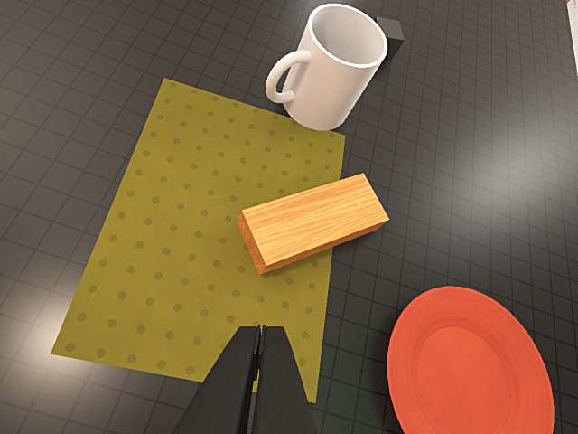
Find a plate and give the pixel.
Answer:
(466, 368)

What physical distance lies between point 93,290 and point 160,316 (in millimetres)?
54

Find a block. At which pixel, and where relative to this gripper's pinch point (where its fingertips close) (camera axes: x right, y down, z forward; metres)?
(310, 221), offset (0.029, -0.040, 0.206)

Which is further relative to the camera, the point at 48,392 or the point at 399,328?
the point at 399,328

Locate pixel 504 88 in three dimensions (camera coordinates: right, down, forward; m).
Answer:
(0.305, -0.182, 0.559)

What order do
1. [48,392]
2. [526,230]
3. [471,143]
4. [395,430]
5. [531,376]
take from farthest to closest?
[471,143] > [526,230] > [531,376] > [395,430] > [48,392]

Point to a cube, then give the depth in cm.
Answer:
(391, 35), 48.3 cm

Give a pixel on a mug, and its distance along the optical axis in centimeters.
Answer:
(324, 75), 36.5 centimeters

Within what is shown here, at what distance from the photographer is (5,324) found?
0.280 metres

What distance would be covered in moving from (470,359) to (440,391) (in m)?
0.046

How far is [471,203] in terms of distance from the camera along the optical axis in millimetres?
451

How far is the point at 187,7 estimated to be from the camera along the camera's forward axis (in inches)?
17.88

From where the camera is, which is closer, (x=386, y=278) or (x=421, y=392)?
(x=421, y=392)

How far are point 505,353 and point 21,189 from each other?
452 mm

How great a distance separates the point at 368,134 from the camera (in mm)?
451

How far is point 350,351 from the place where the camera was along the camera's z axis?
341 mm

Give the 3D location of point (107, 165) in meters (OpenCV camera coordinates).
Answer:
(-0.160, -0.046, 0.350)

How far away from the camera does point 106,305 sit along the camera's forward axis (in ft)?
0.992

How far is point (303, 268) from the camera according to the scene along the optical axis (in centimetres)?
36.0

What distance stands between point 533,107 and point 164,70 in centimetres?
49.8

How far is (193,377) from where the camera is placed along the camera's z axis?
299 millimetres
